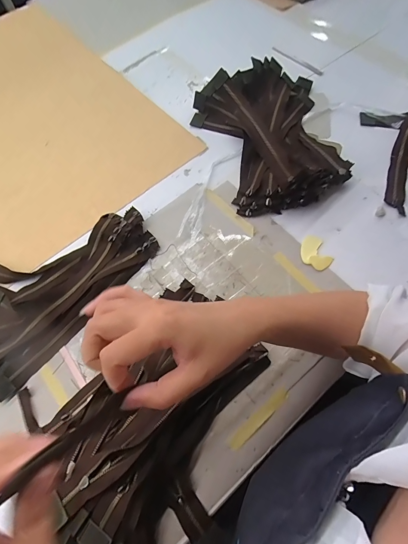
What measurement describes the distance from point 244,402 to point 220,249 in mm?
241

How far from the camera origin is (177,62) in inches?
26.85

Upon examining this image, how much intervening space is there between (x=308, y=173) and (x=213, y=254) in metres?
0.20

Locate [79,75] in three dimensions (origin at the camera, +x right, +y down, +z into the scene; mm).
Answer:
(-262, -413, 624)

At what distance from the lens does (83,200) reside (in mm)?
571

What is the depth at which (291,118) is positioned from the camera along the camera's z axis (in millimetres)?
595

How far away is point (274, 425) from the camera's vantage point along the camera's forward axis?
40.5cm

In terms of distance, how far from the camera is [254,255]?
0.51m

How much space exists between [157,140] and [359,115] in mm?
409

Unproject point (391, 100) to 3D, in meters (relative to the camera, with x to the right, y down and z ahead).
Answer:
(0.458, -0.421, 0.727)

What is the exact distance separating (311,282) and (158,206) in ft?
0.98

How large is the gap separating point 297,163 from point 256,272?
18.8 centimetres

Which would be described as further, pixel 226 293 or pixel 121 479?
pixel 226 293

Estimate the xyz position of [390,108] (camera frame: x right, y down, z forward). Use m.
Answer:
(0.474, -0.416, 0.754)

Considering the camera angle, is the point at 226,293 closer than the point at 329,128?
Yes

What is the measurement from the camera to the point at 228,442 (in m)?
0.40

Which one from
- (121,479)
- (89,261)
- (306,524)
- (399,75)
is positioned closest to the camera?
(306,524)

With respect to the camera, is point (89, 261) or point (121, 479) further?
point (89, 261)

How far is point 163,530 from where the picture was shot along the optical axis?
36.5 cm

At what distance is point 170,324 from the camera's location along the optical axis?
0.22 meters

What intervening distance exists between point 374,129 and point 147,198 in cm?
46.6

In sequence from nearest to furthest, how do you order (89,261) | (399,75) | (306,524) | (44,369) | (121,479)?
(306,524)
(121,479)
(44,369)
(89,261)
(399,75)

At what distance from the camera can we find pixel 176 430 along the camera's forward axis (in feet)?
1.22
